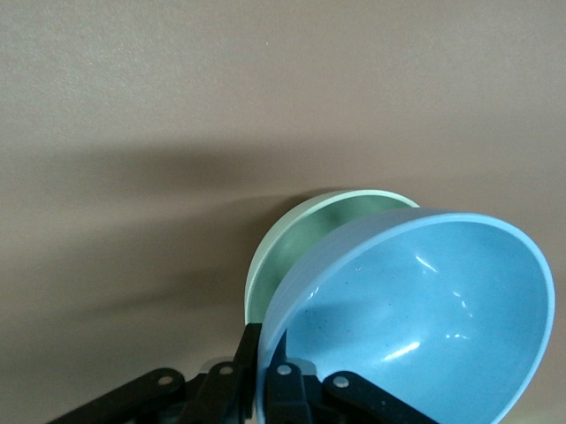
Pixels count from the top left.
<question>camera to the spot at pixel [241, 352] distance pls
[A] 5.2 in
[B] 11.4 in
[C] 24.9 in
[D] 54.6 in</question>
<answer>A</answer>
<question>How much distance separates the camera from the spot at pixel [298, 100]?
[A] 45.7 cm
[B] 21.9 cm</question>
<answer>B</answer>
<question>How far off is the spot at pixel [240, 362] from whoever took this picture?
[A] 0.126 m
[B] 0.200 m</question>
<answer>A</answer>
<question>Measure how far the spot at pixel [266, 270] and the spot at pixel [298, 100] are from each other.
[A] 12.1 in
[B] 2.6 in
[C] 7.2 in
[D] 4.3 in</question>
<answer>D</answer>
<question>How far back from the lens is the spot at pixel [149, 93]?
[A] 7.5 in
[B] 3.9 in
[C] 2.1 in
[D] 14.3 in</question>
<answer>A</answer>
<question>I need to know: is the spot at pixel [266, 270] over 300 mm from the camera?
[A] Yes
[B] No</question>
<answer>B</answer>
